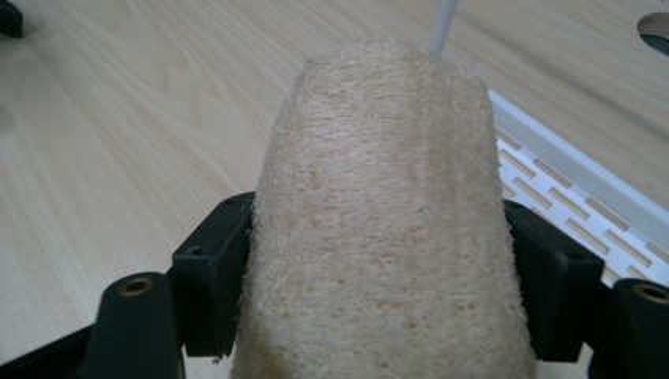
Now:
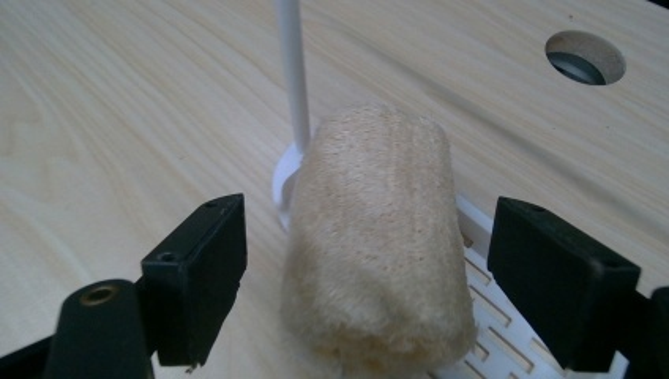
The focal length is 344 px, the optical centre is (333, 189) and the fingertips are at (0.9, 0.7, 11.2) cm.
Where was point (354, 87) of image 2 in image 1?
[455, 52]
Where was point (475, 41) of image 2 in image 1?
[567, 19]
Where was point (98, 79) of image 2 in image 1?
[232, 35]
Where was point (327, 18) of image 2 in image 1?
out of view
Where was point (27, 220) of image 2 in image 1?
[183, 140]
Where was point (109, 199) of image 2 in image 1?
[248, 129]
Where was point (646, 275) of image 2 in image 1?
out of view
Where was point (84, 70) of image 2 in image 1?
[219, 27]
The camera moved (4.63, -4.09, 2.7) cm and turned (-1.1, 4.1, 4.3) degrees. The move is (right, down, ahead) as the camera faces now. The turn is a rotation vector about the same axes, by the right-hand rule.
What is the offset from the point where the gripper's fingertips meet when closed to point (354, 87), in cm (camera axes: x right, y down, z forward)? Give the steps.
Same point in image 1: (455, 52)
Lens distortion: small
With the camera's turn undone = (455, 52) rotated by (1.1, -4.1, -4.3) degrees = (418, 40)
Disparity in x = 418 - 354 = 64 px
Pixels from centre = 418 - 333 = 85 px
Depth = (focal length * move right - pixels from centre * move ahead) / disparity = (344 * 4.63 - 85 * 2.7) / 64 = (1592.72 - 229.5) / 64 = 1363.22 / 64 = 21.3 cm
Right of the camera = (x - centre x) * depth / focal length = (354 - 333) * 21.3 / 344 = 1.3 cm
Down from the camera = (y - centre y) * depth / focal length = (87 - 189) * 21.3 / 344 = -6.3 cm
Offset = (right, down, depth) - fingertips = (1.3, -6.3, 21.3) - (0.9, 0.7, 11.2) = (0.4, -7.0, 10.1) cm
Between the fingers? no
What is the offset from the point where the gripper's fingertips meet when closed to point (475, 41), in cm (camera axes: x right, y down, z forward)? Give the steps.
Same point in image 1: (567, 19)
Lens distortion: small
With the camera's turn undone = (567, 19) rotated by (1.1, -4.1, -4.3) degrees = (522, 3)
Disparity in x = 522 - 475 = 47 px
Pixels from centre = 522 - 333 = 189 px
Depth = (focal length * move right - pixels from centre * move ahead) / disparity = (344 * 4.63 - 189 * 2.7) / 47 = (1592.72 - 510.3) / 47 = 1082.42 / 47 = 23.0 cm
Right of the camera = (x - centre x) * depth / focal length = (475 - 333) * 23.0 / 344 = 9.5 cm
Down from the camera = (y - centre y) * depth / focal length = (41 - 189) * 23.0 / 344 = -9.9 cm
Offset = (right, down, depth) - fingertips = (9.5, -9.9, 23.0) - (0.9, 0.7, 11.2) = (8.6, -10.6, 11.8) cm
Between the fingers? no
